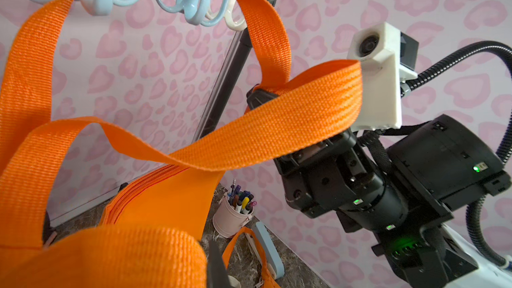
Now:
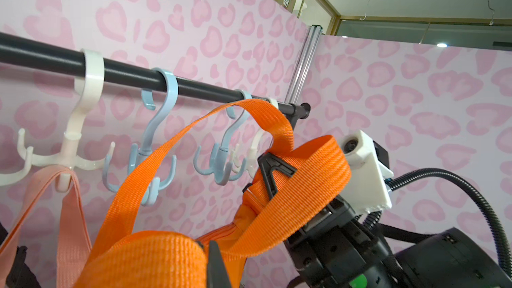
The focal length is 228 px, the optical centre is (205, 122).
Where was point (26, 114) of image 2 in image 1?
out of view
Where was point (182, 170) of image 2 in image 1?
[137, 42]
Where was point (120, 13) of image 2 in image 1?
out of view
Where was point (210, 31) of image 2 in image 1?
out of view
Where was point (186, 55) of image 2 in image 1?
out of view
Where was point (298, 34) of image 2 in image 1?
out of view
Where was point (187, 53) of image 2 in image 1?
out of view
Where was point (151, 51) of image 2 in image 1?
out of view
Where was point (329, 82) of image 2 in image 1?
out of view
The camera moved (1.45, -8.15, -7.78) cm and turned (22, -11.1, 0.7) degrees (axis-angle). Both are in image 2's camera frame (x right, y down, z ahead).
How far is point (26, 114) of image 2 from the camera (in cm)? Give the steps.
Same point in image 1: out of view, so can't triangulate
Depth ≈ 37.2 cm
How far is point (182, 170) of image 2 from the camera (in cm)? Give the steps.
Same point in image 1: (137, 42)
Lens distortion: small, but non-square pixels can throw off triangulation
Depth ≈ 63.1 cm
